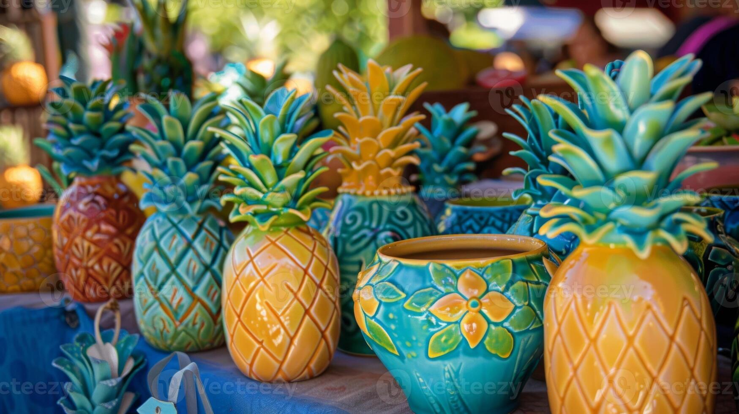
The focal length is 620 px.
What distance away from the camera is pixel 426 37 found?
1.70 meters

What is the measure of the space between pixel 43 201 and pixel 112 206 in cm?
74

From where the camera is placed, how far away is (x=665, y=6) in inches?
189

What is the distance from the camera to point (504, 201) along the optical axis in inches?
40.6

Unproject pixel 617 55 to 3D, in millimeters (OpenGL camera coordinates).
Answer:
(1086, 660, -2691)

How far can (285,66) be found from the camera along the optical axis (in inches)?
48.2

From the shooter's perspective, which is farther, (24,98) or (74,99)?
(24,98)

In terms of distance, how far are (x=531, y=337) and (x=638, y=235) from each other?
0.53 ft

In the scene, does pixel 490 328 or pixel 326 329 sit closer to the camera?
pixel 490 328

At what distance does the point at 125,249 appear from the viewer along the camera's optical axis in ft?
3.86

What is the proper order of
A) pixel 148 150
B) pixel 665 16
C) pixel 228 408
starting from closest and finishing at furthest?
pixel 228 408
pixel 148 150
pixel 665 16

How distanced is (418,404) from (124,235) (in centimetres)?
72

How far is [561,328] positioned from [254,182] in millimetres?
446

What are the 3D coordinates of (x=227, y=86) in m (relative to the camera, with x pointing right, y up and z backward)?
(-0.31, 0.26, -1.35)

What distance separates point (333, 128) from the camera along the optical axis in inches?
52.6

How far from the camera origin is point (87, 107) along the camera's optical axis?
3.78ft

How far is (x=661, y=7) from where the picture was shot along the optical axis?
5.03 meters

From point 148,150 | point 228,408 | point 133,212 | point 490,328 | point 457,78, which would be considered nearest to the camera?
point 490,328

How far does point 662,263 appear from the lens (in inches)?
22.5

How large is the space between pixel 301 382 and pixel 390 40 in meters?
1.56

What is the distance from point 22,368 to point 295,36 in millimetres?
5239

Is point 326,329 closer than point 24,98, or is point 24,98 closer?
point 326,329

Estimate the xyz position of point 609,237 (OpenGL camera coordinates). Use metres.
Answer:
(0.23, -0.03, -0.59)
